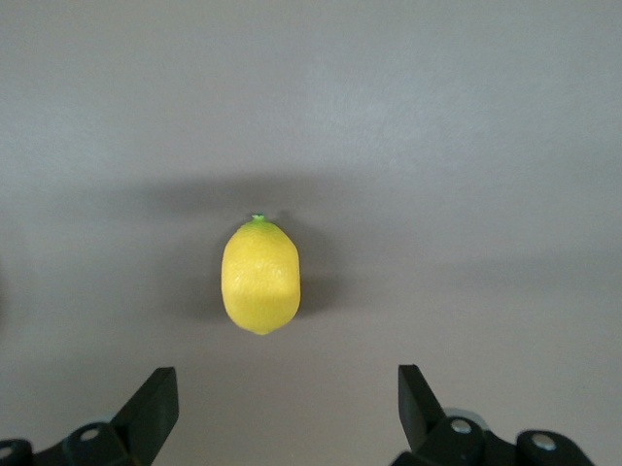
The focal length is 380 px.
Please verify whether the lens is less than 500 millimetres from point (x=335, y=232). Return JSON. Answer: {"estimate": true}
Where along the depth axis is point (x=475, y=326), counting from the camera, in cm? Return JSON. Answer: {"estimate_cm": 32}
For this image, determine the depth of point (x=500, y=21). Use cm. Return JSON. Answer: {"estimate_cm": 28}
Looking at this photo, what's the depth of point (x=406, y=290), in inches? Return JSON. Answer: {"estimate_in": 13}
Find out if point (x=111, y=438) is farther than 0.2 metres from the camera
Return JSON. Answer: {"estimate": false}
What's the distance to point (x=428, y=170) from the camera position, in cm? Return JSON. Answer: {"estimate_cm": 30}
